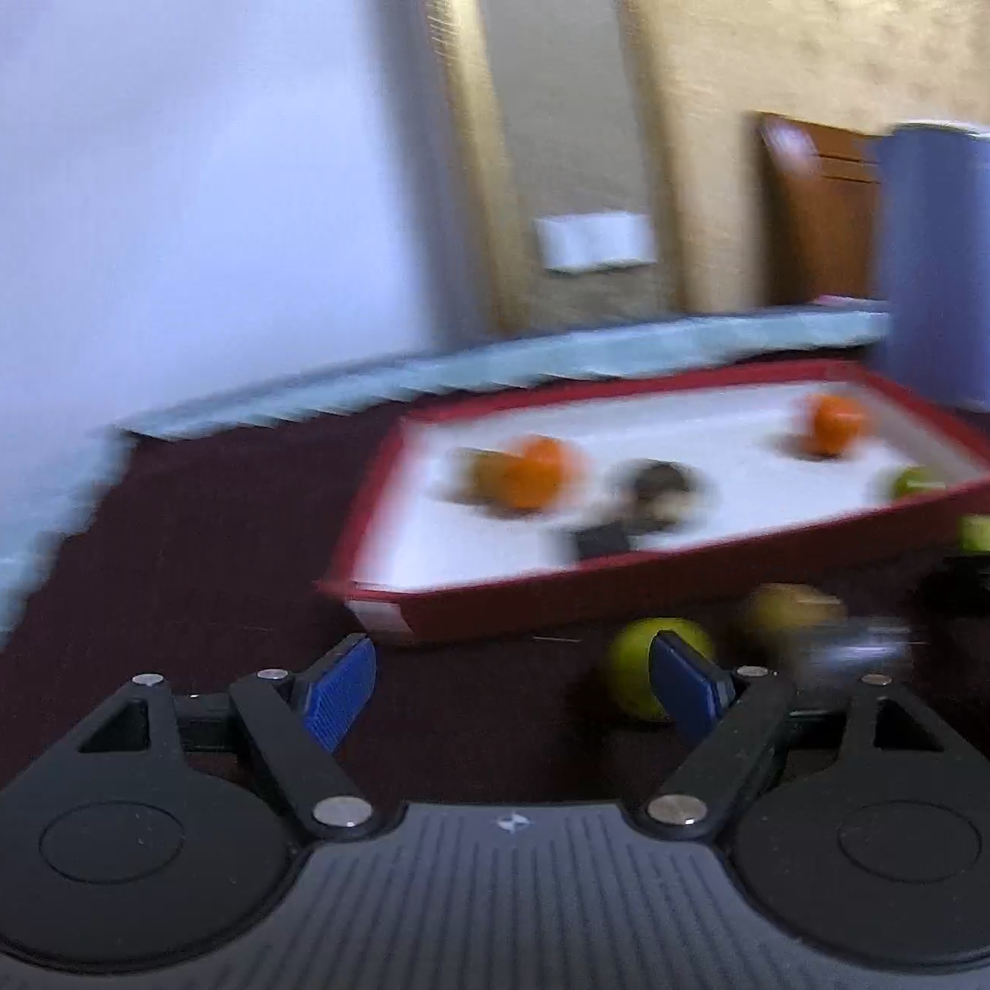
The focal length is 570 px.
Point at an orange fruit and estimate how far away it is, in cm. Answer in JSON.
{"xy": [540, 469], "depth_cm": 29.2}
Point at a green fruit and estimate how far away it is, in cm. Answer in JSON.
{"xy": [984, 534], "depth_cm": 17.3}
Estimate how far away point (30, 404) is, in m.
0.786
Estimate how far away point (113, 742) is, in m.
0.072
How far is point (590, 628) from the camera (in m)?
0.222
